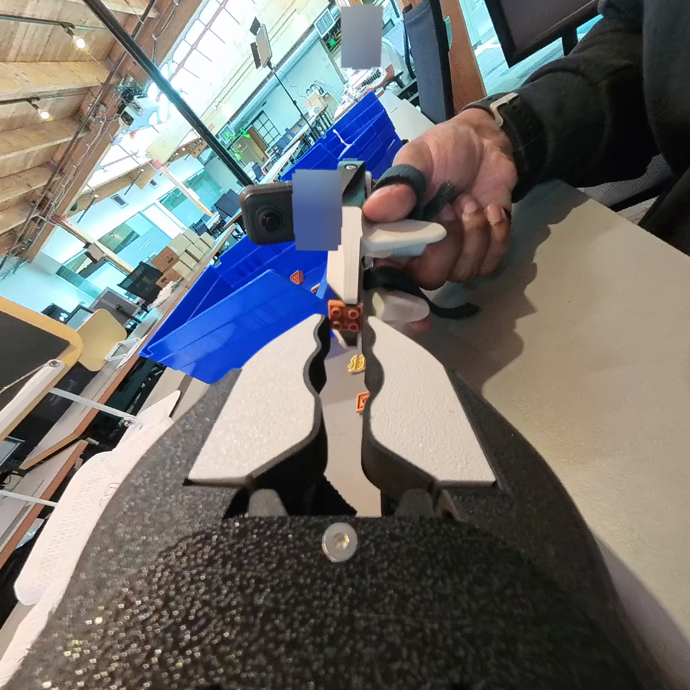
Question: Point 43,405 to point 233,241, how far (feet)?
Answer: 6.6

Question: Compare point 233,241 with point 219,60: which one is closer to the camera?
Answer: point 233,241

Question: How far is point 219,60 to point 357,99 (feet)?
Answer: 11.6

Question: What is the direct line distance between point 46,364 and point 359,219 (feet)?
Answer: 1.9

Question: Depth of point 46,364 from the viewer (feet)?
Answer: 1.5

Question: Say which is more distant from the camera: point 524,126 or point 43,405.
Answer: point 43,405

Question: Distance of point 357,99 from the lens (feet)?
Answer: 10.8

